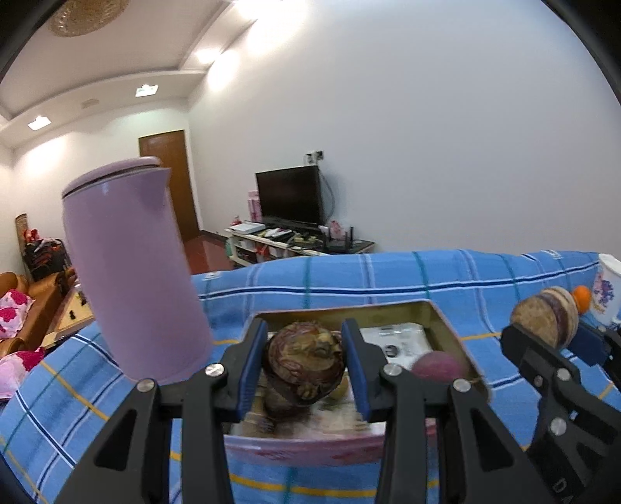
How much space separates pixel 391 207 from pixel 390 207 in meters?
0.010

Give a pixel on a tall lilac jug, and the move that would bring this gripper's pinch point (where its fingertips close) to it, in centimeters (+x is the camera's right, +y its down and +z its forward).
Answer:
[132, 271], offset (-15.1, -3.0, 4.0)

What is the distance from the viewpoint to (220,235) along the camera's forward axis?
11.801ft

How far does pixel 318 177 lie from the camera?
1.624 meters

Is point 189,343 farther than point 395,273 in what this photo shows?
No

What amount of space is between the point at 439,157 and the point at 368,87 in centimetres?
65.5

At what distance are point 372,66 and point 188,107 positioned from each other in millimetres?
3773

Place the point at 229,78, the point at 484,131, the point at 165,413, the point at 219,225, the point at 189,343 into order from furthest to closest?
1. the point at 219,225
2. the point at 229,78
3. the point at 484,131
4. the point at 189,343
5. the point at 165,413

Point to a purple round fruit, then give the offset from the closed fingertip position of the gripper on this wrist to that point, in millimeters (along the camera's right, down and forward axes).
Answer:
[437, 365], offset (102, 41, 18)

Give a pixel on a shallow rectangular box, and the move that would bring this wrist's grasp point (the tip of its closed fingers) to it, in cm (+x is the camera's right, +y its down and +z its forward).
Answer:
(446,330), offset (13.9, 2.8, 6.4)

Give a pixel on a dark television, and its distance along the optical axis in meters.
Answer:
(289, 195), 1.881 meters

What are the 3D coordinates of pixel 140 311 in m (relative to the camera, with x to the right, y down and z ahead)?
(-0.153, 0.043, 0.181)

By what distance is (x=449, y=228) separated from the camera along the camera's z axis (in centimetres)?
116.7

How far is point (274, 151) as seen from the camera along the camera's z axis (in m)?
2.032

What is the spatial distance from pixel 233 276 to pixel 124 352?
0.193 m

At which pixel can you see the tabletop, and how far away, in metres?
(388, 271), 0.305 metres

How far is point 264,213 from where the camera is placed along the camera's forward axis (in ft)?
7.258

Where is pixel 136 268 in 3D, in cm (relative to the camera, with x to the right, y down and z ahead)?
(-14.9, 0.3, 17.3)

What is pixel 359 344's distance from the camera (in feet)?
0.316

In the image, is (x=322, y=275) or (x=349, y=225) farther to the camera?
(x=349, y=225)

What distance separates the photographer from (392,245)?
1.494 meters

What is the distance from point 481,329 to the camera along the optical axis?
23.1 centimetres
